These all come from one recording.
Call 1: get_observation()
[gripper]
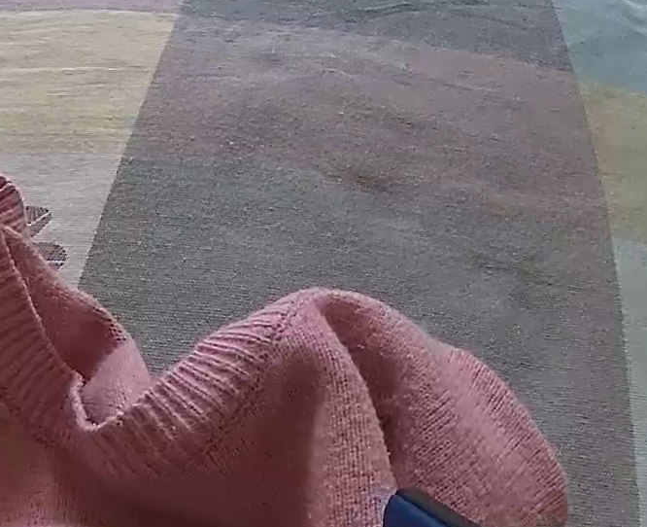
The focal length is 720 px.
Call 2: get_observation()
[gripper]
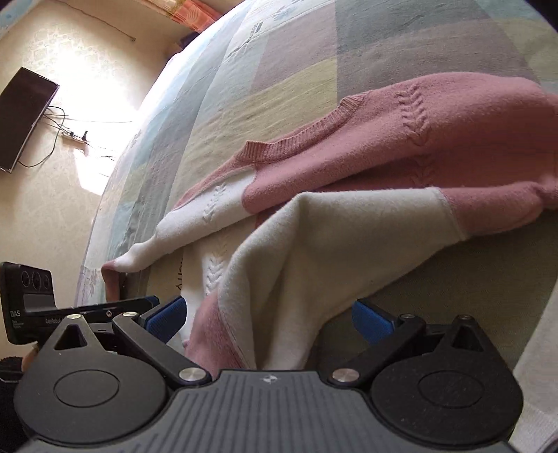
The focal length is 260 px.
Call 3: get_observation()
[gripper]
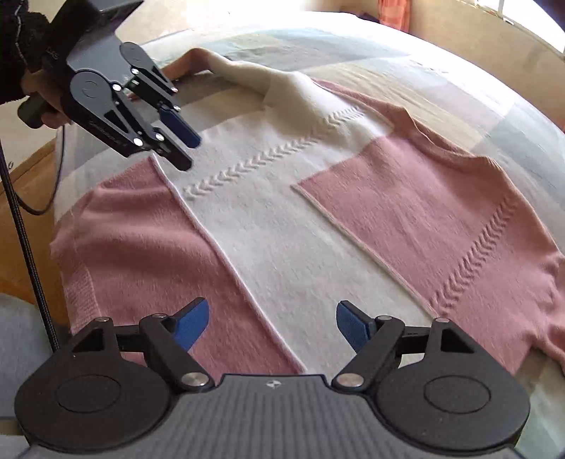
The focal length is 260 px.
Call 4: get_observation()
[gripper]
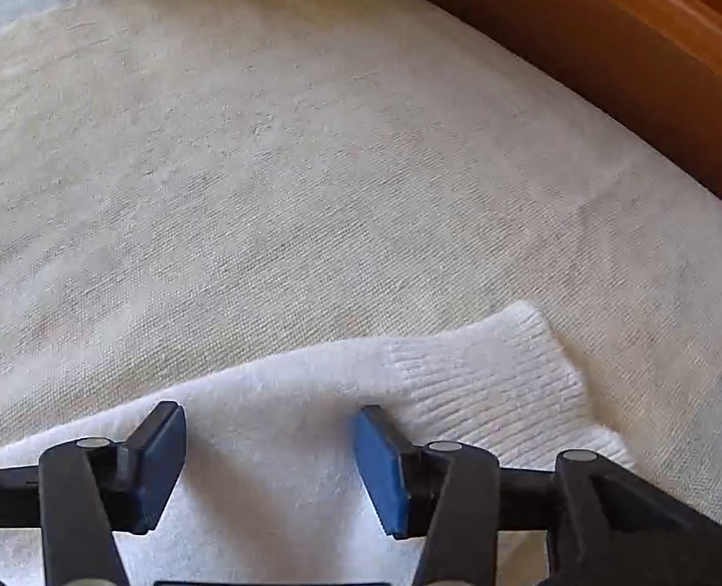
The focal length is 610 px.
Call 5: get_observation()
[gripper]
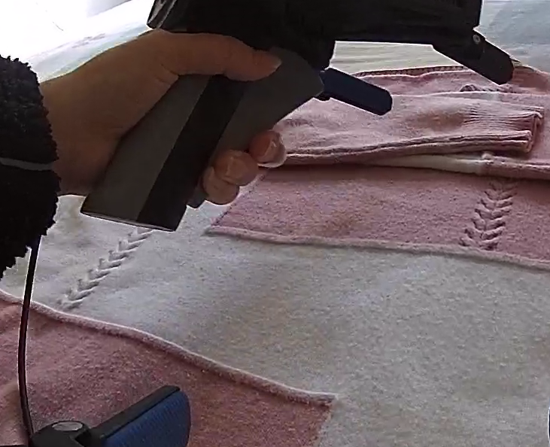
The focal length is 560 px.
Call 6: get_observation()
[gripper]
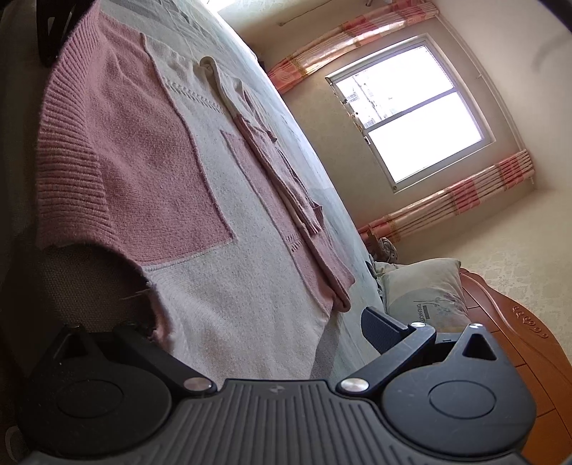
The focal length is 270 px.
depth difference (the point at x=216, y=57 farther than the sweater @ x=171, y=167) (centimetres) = 31
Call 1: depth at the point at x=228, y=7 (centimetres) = 41
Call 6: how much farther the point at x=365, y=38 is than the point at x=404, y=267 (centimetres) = 83
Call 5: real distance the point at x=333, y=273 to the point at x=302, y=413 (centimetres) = 9
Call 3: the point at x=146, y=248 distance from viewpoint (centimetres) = 21
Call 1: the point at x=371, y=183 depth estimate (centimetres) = 34
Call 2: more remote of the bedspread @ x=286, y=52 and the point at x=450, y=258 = bedspread @ x=286, y=52
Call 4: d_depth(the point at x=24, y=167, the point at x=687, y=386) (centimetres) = 3
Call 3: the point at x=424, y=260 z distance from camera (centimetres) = 20
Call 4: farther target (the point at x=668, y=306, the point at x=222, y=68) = point at x=222, y=68
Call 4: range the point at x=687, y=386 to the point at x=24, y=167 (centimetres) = 26
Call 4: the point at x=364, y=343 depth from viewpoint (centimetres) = 18
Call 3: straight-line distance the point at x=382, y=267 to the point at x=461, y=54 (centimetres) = 244
